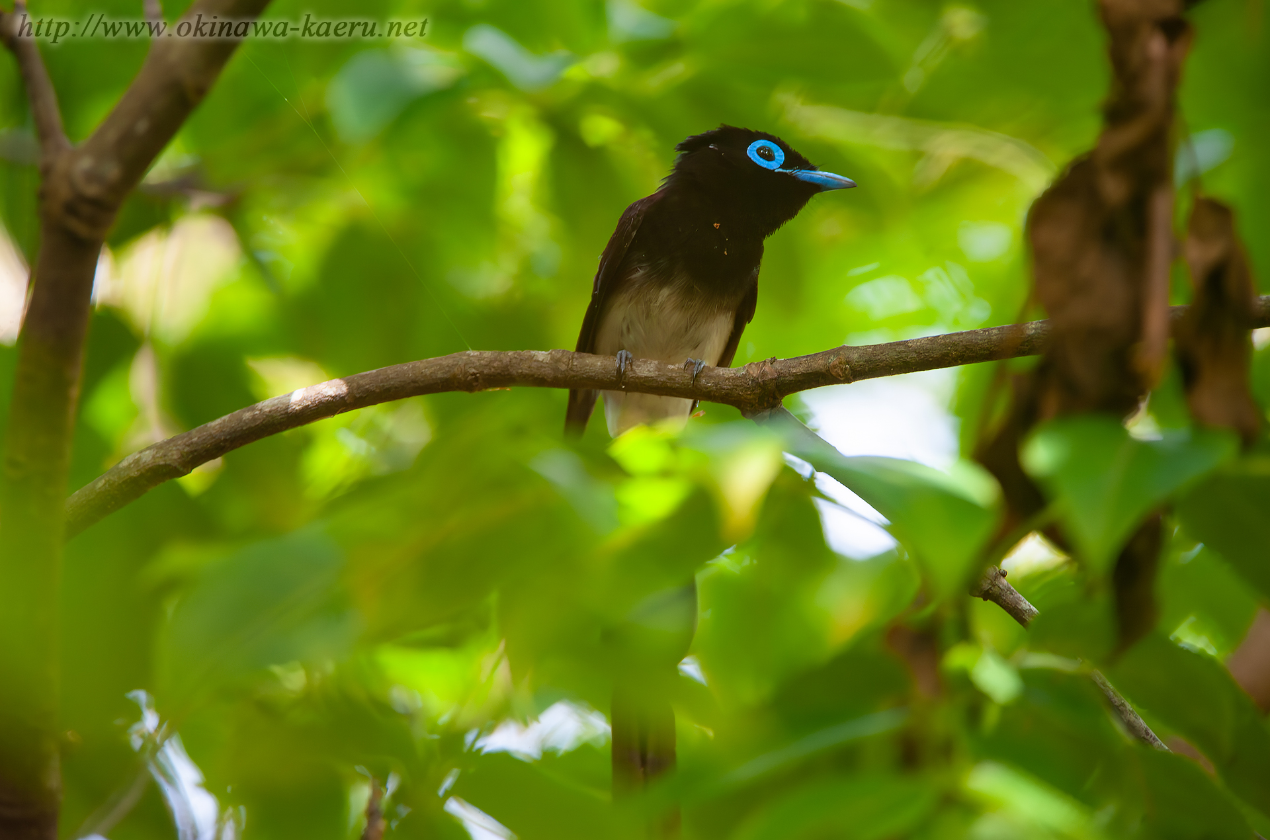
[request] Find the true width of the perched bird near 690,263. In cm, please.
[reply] Around 4.4 centimeters
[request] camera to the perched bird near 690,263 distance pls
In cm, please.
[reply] Around 37.2 centimeters
